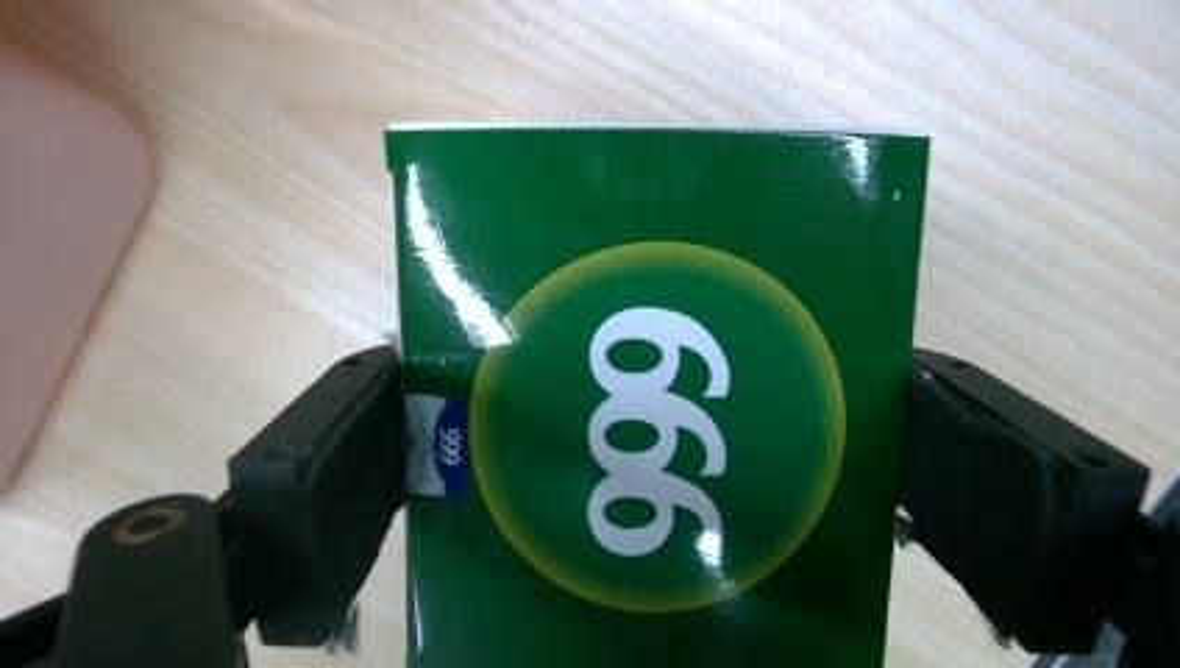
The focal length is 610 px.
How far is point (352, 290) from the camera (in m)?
0.191
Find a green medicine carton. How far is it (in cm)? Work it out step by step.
Position in the image: (658, 274)
Endpoints: (407, 396), (903, 396)
Span in the image = 903 − 407 = 496 px
True span ≈ 7.1 cm
Depth = focal length × true span ÷ span in the image = 610 × 7.1 ÷ 496 = 8.7 cm
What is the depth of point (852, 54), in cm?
17.7
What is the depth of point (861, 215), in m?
0.082
